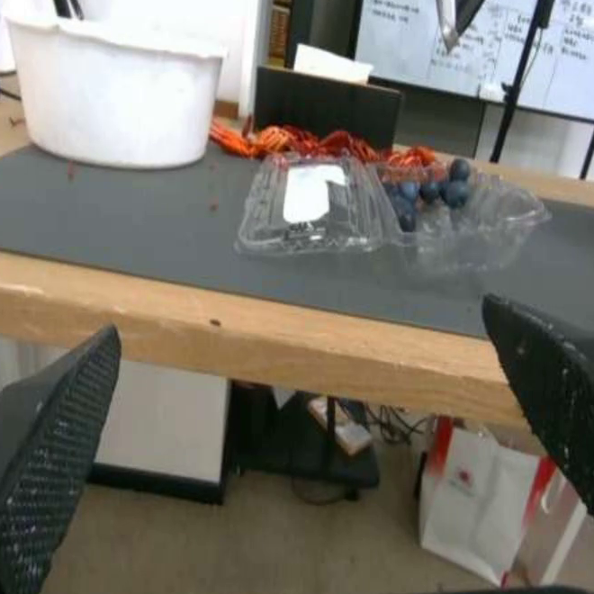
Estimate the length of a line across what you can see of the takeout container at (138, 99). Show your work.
Actual size: about 18.5 cm
Endpoints: (19, 80), (213, 112)
Size in pixels = sqrt((213 - 19)^2 + (112 - 80)^2) = 197 px
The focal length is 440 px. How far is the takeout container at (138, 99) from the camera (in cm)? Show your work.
Depth = focal length * actual size / size in pixels = 440 * 18.5 / 197 = 41.3 cm
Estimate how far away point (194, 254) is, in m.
0.293
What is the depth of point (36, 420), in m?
0.078
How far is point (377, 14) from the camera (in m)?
2.303
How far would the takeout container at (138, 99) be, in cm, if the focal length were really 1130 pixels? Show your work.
Depth = focal length * actual size / size in pixels = 1130 * 18.5 / 197 = 106.1 cm
